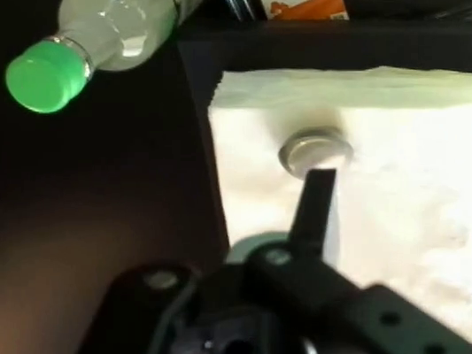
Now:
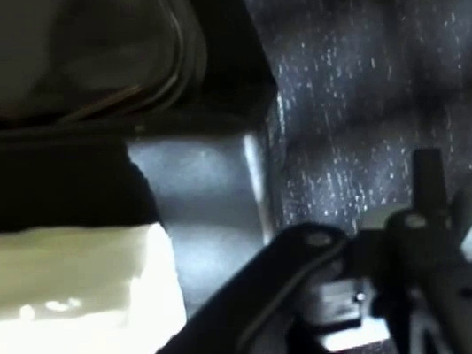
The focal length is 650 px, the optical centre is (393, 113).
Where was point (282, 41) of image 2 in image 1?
out of view
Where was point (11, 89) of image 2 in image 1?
out of view
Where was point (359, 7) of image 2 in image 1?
out of view
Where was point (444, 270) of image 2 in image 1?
on the gripper
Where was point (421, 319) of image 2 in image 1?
on the gripper
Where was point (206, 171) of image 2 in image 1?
out of view
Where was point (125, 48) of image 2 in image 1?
out of view
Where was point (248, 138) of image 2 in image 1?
out of view
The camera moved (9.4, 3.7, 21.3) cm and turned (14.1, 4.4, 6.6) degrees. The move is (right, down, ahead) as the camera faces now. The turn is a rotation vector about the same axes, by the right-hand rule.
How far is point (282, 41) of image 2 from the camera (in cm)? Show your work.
In image 1: out of view, so can't triangulate
Depth by eye ≈ 20.5 cm
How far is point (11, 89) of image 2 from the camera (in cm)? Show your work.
In image 1: out of view, so can't triangulate
Depth by eye ≈ 20.0 cm
